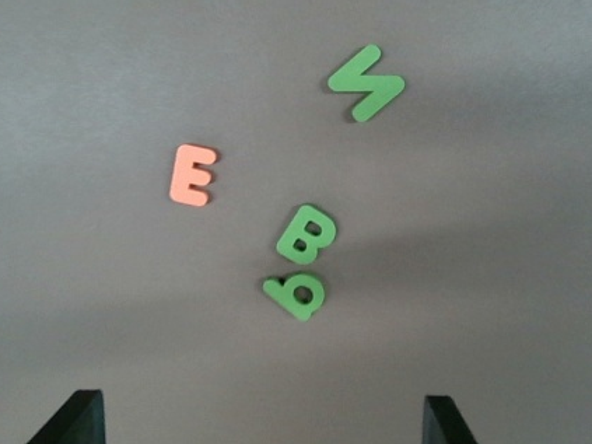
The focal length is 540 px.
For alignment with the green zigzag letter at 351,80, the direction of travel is right.
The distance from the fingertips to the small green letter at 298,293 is 0.151 meters.
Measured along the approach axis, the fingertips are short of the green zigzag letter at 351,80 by 0.130 meters.
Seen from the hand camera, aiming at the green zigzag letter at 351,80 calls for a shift up.
